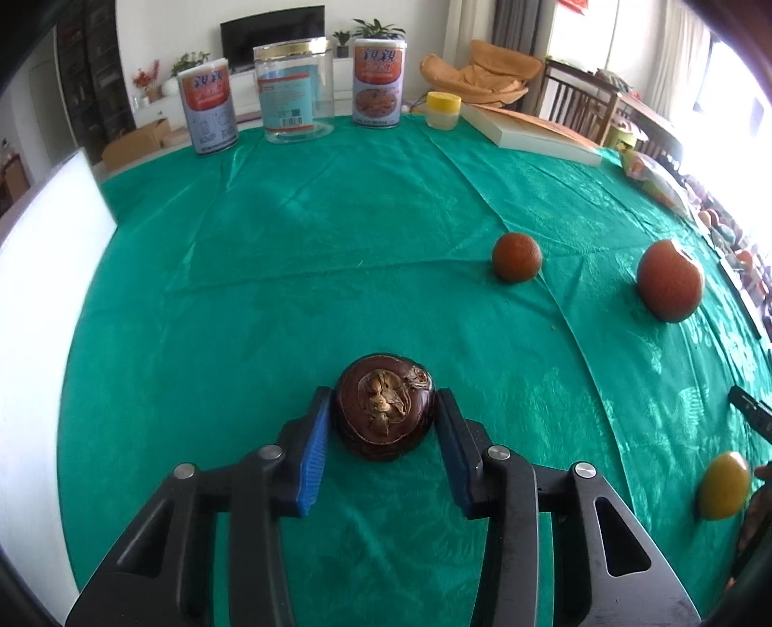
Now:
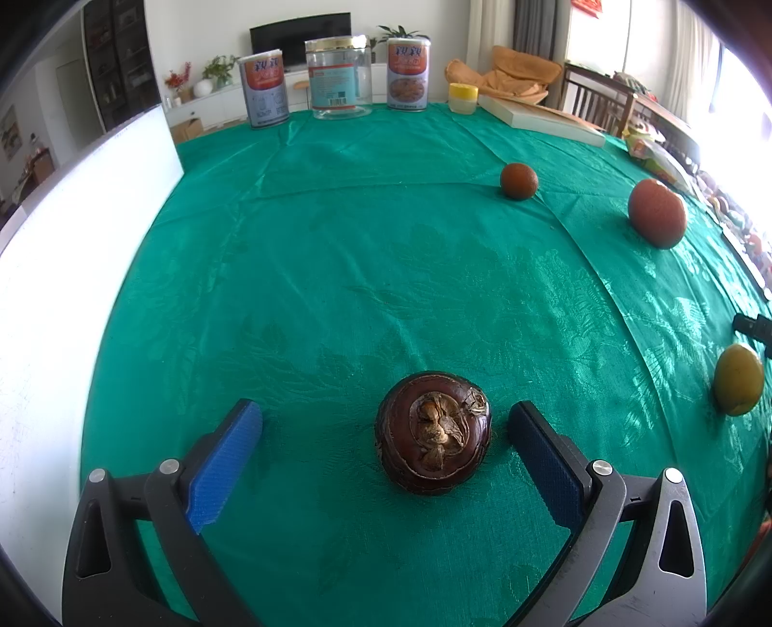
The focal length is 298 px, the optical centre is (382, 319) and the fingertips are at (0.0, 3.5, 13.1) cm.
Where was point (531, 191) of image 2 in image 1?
[532, 273]
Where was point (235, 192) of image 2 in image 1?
[161, 273]
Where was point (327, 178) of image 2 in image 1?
[267, 256]
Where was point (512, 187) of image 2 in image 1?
[509, 270]
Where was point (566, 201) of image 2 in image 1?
[569, 272]
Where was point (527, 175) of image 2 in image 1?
[528, 253]
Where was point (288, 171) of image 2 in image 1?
[222, 241]
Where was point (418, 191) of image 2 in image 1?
[382, 281]
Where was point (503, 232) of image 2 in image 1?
[492, 352]
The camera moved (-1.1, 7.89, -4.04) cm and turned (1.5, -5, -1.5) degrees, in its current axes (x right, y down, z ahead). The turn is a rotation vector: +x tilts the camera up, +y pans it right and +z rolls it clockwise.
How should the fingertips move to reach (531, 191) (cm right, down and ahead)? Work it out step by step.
In image 1: (532, 273)
Lens distortion: too large to triangulate
Estimated depth ≈ 19.4 cm
Right of the camera ≈ 11.5 cm
Down from the camera ≈ -9.9 cm
Offset = (right, down, depth) - fingertips = (11.5, -9.9, 19.4) - (0.0, 3.5, 13.1) = (11.5, -13.4, 6.3) cm
Between the fingers? no
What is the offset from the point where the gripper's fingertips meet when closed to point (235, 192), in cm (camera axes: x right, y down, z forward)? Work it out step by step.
In image 1: (161, 273)
Lens distortion: too large to triangulate
Estimated depth ≈ 21.9 cm
Right of the camera ≈ -12.8 cm
Down from the camera ≈ -11.1 cm
Offset = (right, down, depth) - fingertips = (-12.8, -11.1, 21.9) - (0.0, 3.5, 13.1) = (-12.8, -14.6, 8.8) cm
Between the fingers? no
